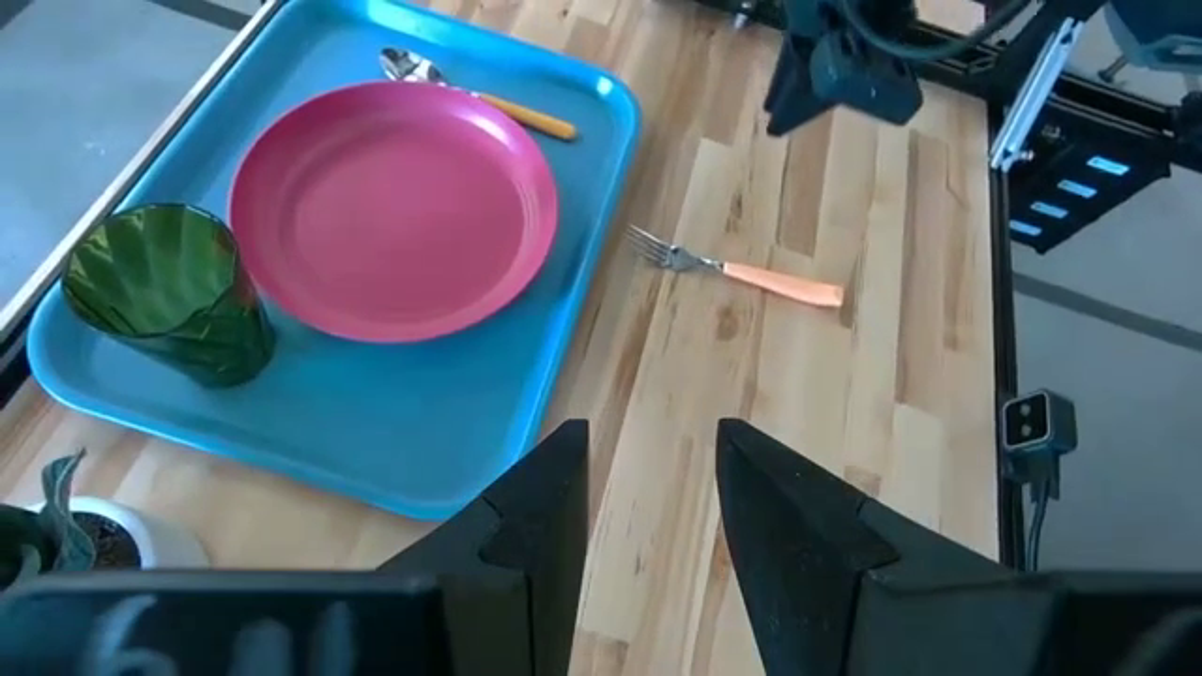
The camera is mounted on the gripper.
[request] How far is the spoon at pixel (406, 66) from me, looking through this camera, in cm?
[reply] 56.3cm.
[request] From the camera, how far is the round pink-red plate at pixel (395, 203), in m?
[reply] 0.512m.
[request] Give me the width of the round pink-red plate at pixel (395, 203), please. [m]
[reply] 0.248m.
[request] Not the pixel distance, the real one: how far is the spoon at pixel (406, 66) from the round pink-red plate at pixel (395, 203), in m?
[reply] 0.149m.
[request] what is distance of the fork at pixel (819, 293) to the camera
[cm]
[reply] 55.9cm.
